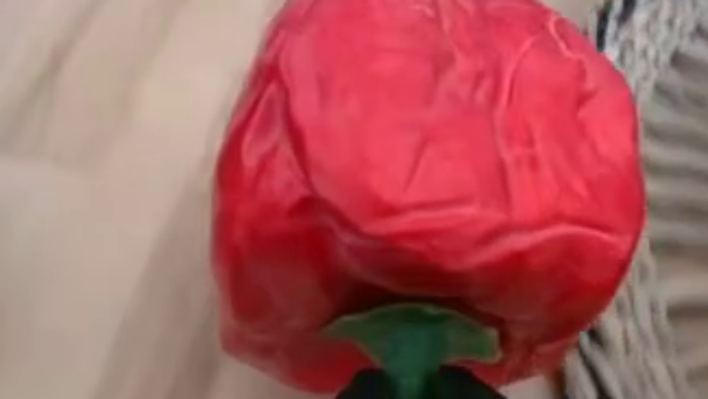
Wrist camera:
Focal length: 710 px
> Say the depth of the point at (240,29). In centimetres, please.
22.6
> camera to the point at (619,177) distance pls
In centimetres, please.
10.7
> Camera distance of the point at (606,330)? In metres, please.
0.167
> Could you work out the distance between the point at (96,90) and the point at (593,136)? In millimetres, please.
144
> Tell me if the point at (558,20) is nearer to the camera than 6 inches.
Yep
